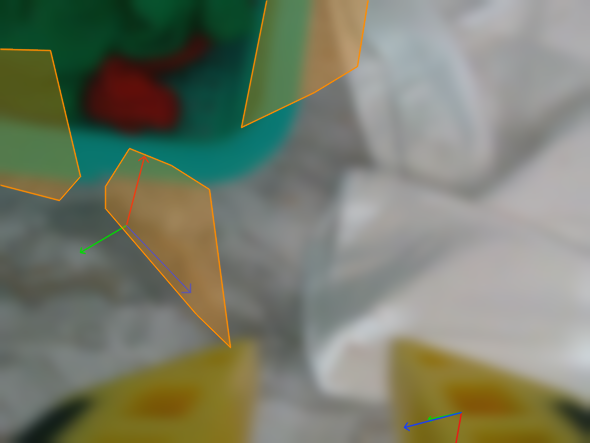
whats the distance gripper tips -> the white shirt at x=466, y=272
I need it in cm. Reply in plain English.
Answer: Distance from the fingertips to the white shirt at x=466, y=272: 18.0 centimetres.
